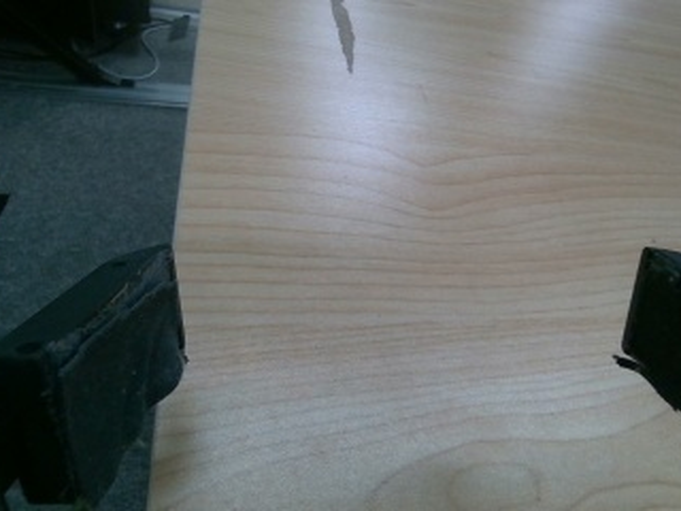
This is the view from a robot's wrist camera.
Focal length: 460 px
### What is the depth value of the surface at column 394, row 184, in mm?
175 mm

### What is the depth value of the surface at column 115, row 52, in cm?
132.8 cm

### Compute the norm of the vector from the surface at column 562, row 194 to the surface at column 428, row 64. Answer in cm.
10.2 cm

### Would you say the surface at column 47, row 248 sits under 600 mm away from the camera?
no

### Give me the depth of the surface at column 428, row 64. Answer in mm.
243 mm

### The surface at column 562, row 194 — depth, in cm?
19.3 cm

